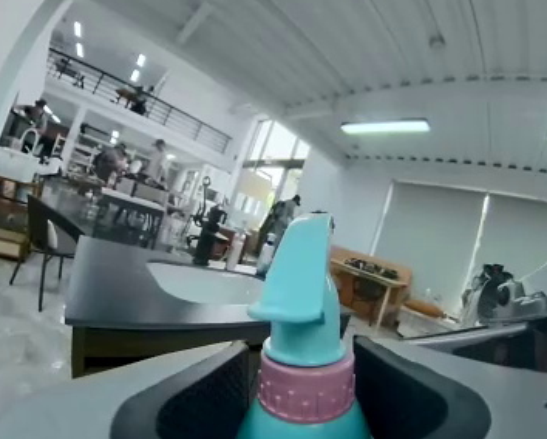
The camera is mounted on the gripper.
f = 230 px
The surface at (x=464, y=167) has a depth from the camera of 312.4 centimetres.
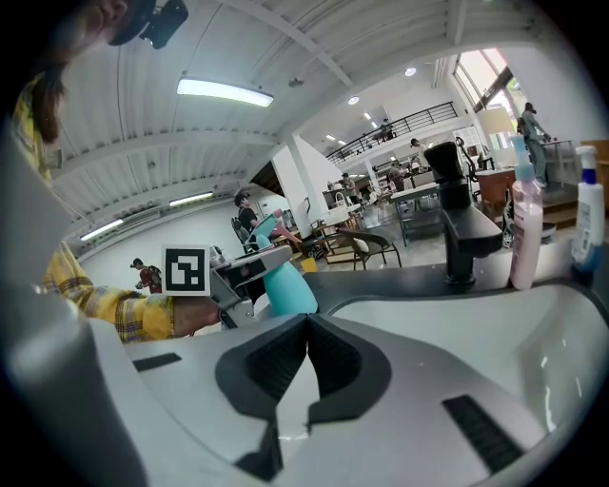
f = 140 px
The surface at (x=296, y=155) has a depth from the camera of 263.8 centimetres.
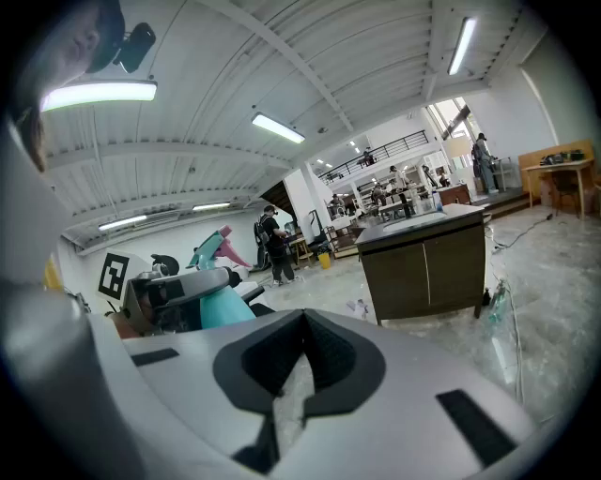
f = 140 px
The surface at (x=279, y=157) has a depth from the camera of 330.6 centimetres.
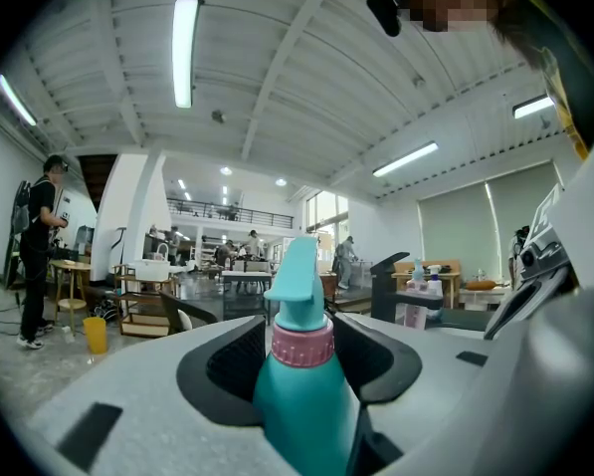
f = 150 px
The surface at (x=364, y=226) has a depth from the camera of 458.0 centimetres.
